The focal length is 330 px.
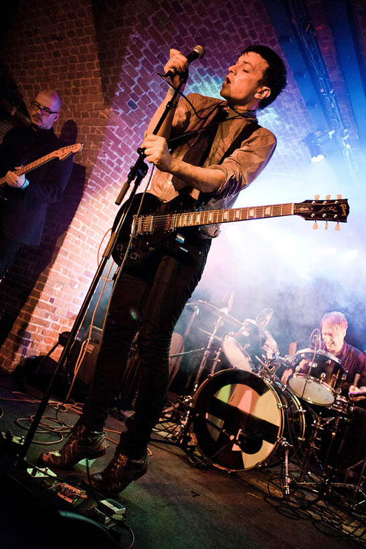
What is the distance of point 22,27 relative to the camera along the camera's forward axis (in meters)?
5.30

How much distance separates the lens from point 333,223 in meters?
8.86

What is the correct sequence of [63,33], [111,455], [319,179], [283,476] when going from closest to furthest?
[111,455] < [283,476] < [63,33] < [319,179]

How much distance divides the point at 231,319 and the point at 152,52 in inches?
156

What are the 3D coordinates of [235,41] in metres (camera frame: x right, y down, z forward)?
(0.76, -3.37, 4.84)

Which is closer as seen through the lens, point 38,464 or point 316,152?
point 38,464

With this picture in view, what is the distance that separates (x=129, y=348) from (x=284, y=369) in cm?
447

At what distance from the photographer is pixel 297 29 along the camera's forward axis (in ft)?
15.1

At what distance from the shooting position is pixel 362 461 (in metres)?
4.58

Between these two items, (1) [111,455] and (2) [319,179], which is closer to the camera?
(1) [111,455]

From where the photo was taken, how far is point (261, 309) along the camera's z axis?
29.9 ft

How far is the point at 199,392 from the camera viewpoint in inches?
141

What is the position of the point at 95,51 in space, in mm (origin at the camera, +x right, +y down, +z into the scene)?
(-1207, -3073, 4605)

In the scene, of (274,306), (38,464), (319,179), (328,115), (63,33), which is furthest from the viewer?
(274,306)

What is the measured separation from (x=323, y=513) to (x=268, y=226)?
23.1 ft

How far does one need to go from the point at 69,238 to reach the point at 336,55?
5173 millimetres

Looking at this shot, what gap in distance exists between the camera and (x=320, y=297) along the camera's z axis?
8.96 metres

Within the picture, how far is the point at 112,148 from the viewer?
4.67m

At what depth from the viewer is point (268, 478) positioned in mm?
3641

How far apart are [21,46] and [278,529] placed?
6.99m

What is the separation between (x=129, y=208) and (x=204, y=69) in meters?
4.38

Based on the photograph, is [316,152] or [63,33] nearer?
[63,33]

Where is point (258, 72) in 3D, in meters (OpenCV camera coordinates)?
(0.48, -1.29, 2.14)
